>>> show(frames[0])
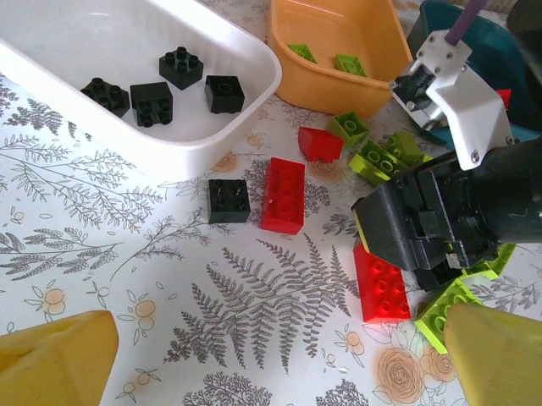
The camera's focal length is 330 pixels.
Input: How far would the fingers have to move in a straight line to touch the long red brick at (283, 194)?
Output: About 19.0 centimeters.
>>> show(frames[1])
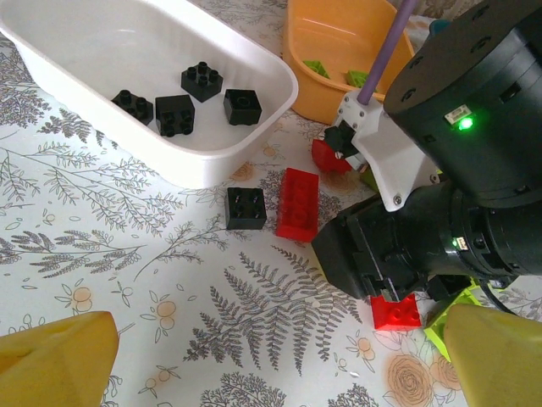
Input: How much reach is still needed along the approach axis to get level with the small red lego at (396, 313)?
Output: About 12.7 centimeters.
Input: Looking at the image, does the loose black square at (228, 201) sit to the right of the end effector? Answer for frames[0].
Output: No.
